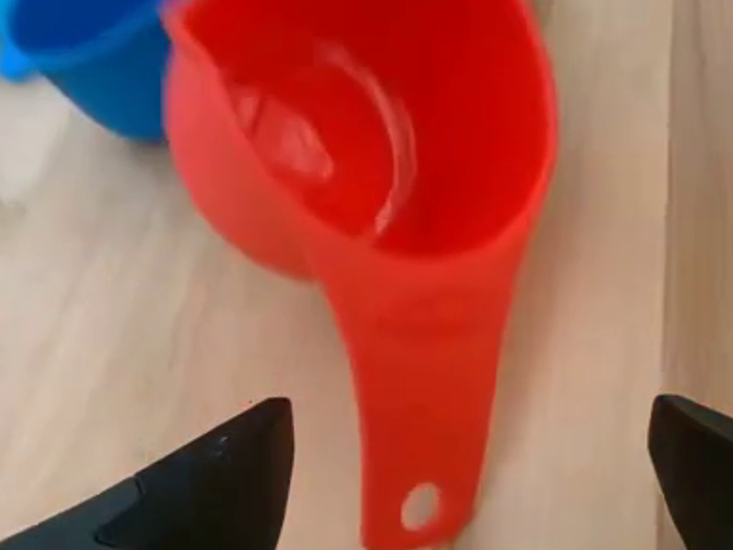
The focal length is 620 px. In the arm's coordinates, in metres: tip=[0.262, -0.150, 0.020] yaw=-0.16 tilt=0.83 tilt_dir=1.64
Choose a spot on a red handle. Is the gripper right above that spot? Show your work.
Red handle: at (415, 396)
Spot straight below the gripper: (493, 476)
Offset right in the picture: about -0.013 m
Offset up in the picture: about 0.012 m
Picture right, in the arm's axes = (cos(yaw), sin(yaw)) = (cos(-0.16), sin(-0.16)) = (0.987, -0.159)
Picture up, in the arm's axes = (-sin(yaw), cos(yaw)) = (0.159, 0.987)
Move = offset right * picture right + offset up * picture up = -0.013 * (0.987, -0.159) + 0.012 * (0.159, 0.987) = (-0.011, 0.014) m
New position = tip + move = (0.262, -0.150) + (-0.011, 0.014) = (0.251, -0.136) m
Distance to move = sqrt((-0.011)^2 + 0.014^2) = 0.018 m
Lined up (within 0.02 m)? 0.018 < 0.02, so yes
